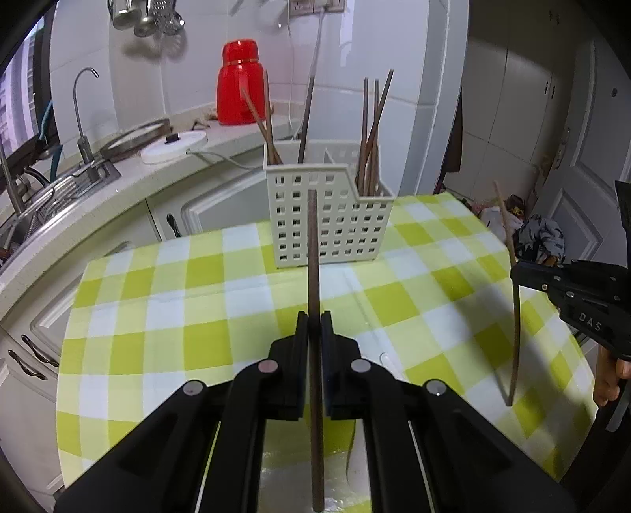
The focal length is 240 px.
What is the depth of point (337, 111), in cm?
52.6
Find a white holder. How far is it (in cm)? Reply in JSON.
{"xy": [351, 221], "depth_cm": 28.3}
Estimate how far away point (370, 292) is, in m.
0.303
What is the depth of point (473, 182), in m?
1.830
